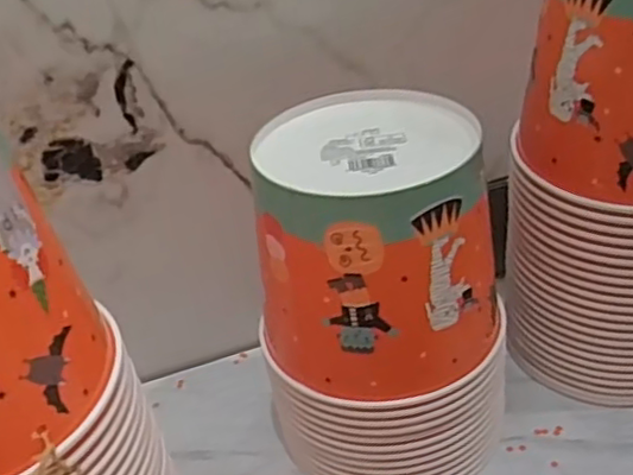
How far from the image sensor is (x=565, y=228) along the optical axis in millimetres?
483

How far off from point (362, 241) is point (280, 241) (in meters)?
0.050

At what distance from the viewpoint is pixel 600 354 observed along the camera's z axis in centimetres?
51.2

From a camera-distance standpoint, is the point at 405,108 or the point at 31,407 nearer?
the point at 31,407

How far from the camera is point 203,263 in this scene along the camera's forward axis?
1.878 ft

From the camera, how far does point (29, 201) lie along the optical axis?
32.9 centimetres

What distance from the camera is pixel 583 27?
42.0 centimetres

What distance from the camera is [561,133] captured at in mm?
455

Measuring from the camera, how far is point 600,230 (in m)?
0.463

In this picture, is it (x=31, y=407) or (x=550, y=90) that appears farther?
(x=550, y=90)

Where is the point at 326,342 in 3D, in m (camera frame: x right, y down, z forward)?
(0.006, 0.062, 0.423)

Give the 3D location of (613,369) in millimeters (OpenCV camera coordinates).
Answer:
(213, 95, 512)

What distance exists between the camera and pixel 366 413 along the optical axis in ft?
1.456

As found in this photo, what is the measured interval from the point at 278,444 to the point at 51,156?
25.5 centimetres

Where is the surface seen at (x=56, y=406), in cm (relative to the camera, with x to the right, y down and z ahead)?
(-11.4, 7.5, 32.3)

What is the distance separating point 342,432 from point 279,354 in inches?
2.54

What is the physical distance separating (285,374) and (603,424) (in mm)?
237

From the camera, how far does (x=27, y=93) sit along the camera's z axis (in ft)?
1.615

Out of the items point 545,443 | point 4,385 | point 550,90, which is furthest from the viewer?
point 545,443

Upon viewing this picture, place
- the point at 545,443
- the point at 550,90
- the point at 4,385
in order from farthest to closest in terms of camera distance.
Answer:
the point at 545,443, the point at 550,90, the point at 4,385

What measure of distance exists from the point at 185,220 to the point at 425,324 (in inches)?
8.82

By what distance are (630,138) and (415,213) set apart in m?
0.141

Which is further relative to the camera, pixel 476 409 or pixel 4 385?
pixel 476 409
